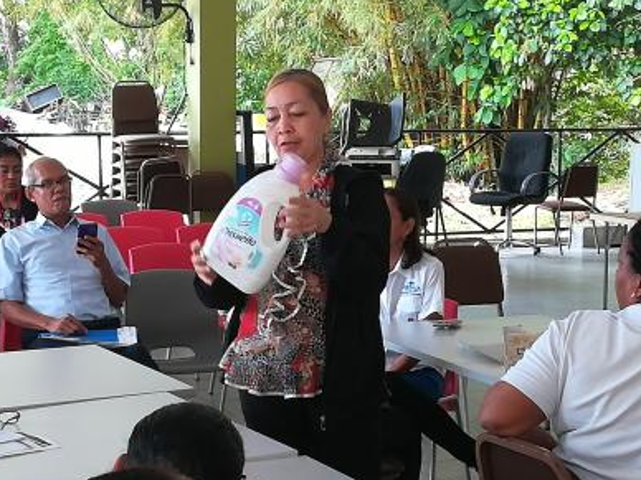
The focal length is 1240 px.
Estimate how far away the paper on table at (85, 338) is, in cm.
425.4
